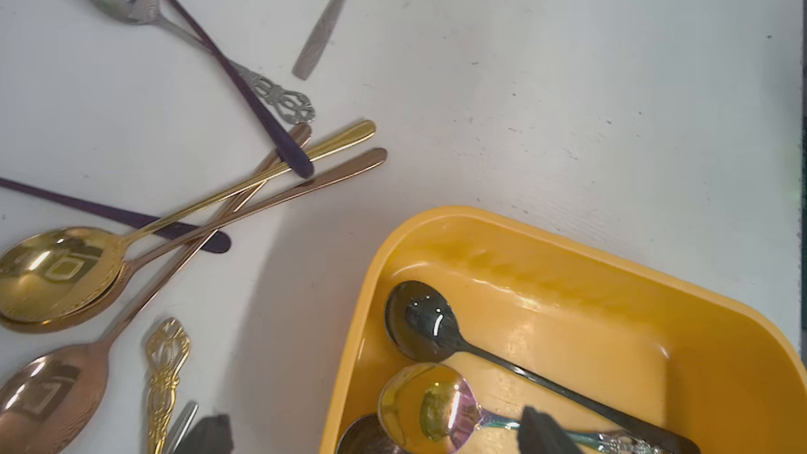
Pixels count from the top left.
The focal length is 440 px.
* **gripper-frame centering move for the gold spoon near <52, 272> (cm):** 14 to the left, then 5 down
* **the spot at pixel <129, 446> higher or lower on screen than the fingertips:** lower
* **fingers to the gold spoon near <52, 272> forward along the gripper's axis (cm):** 11
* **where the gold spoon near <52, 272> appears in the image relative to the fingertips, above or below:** above
